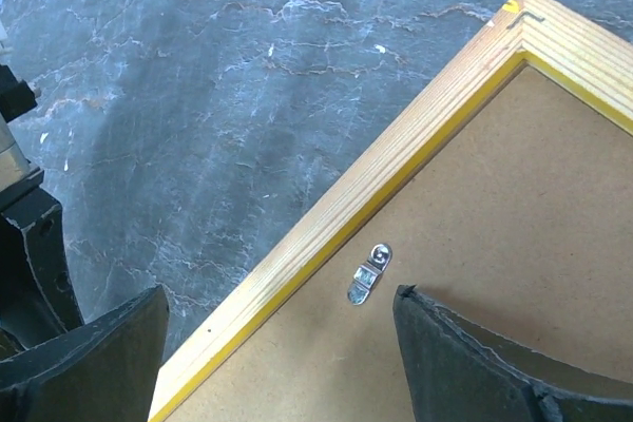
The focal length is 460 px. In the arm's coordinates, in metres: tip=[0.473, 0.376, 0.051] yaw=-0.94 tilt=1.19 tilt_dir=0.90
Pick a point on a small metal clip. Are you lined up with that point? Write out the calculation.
Small metal clip: at (369, 270)
Going straight down, the gripper lands at: (325, 304)
Error right in the picture ≈ 0.019 m
Error up in the picture ≈ 0.011 m
Picture right, in the arm's axes = (cos(yaw), sin(yaw)) = (cos(-0.94), sin(-0.94)) = (0.590, -0.808)
Picture up, in the arm's axes = (-sin(yaw), cos(yaw)) = (0.808, 0.590)
Move = error right × picture right + error up × picture up = 0.019 × (0.590, -0.808) + 0.011 × (0.808, 0.590) = (0.020, -0.009) m
Goal = tip + move = (0.473, 0.376) + (0.020, -0.009) = (0.493, 0.367) m
Length of the move = √(0.020² + (-0.009)²) = 0.022 m
Lined up (within 0.02 m)? 0.022 ≥ 0.02, so no
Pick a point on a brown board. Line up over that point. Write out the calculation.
Brown board: at (549, 228)
Going straight down, the gripper lands at: (325, 304)
Error right in the picture ≈ 0.076 m
Error up in the picture ≈ 0.020 m
Picture right, in the arm's axes = (cos(yaw), sin(yaw)) = (cos(-0.94), sin(-0.94)) = (0.590, -0.808)
Picture up, in the arm's axes = (-sin(yaw), cos(yaw)) = (0.808, 0.590)
Move = error right × picture right + error up × picture up = 0.076 × (0.590, -0.808) + 0.020 × (0.808, 0.590) = (0.061, -0.050) m
Goal = tip + move = (0.473, 0.376) + (0.061, -0.050) = (0.534, 0.326) m
Length of the move = √(0.061² + (-0.050)²) = 0.079 m
Lined up already (within 0.02 m)? 0.079 ≥ 0.02, so no
